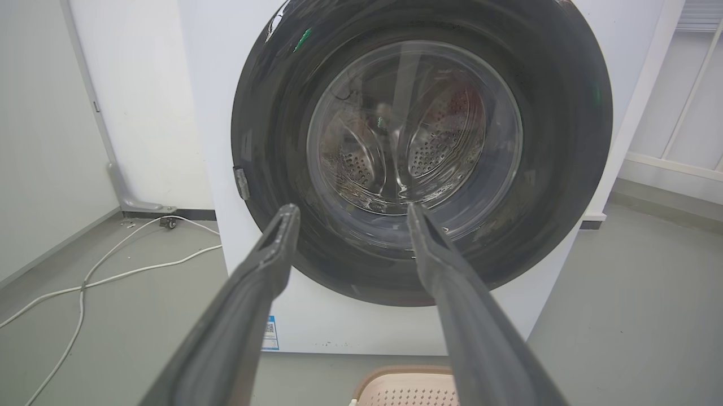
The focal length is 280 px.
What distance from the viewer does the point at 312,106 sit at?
37.8 cm

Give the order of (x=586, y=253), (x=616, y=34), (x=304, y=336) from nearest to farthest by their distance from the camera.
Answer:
(x=616, y=34)
(x=304, y=336)
(x=586, y=253)

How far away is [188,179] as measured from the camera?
106.6 centimetres

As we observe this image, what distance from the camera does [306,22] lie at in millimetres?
312

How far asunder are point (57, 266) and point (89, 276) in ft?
0.542

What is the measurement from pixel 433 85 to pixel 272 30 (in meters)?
0.222

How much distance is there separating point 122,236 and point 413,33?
1.301m

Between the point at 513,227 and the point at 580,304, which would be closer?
the point at 513,227

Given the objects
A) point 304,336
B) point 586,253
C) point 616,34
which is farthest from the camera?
point 586,253

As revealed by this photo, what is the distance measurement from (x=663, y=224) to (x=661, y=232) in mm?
99

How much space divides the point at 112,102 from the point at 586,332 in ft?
5.330

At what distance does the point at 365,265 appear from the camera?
46.6cm

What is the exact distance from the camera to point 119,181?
41.13 inches

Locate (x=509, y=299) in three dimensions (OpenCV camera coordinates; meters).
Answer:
(0.297, 0.213, 0.549)

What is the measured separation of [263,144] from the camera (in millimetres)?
378

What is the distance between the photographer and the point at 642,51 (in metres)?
0.347

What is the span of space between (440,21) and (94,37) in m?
1.111

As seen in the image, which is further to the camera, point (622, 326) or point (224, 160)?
point (622, 326)

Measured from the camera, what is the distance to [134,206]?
3.571 feet

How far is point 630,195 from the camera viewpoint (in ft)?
4.610

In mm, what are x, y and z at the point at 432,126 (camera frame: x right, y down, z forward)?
(113, -108, 437)

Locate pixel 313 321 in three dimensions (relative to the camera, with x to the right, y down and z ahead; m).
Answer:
(-0.101, 0.268, 0.575)

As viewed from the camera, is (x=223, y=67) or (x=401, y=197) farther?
(x=401, y=197)
